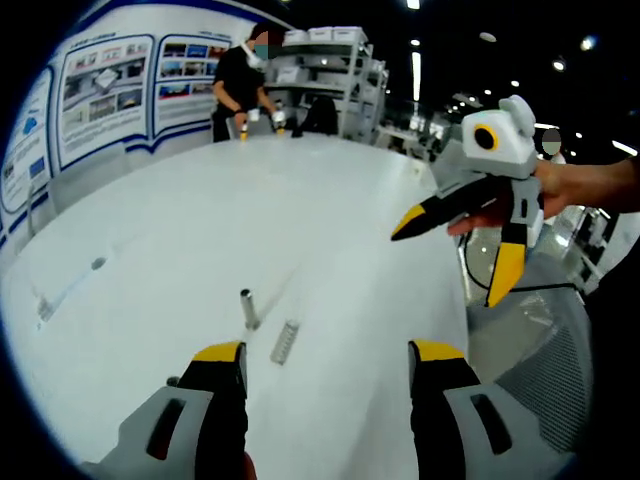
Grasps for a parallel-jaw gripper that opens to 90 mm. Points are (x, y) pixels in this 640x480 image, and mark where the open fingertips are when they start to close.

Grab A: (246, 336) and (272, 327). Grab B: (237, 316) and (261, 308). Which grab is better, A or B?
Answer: B

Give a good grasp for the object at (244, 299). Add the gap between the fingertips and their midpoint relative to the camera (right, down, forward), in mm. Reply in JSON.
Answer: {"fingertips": [[237, 313], [261, 309]], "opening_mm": 26, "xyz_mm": [-78, 69, 204]}

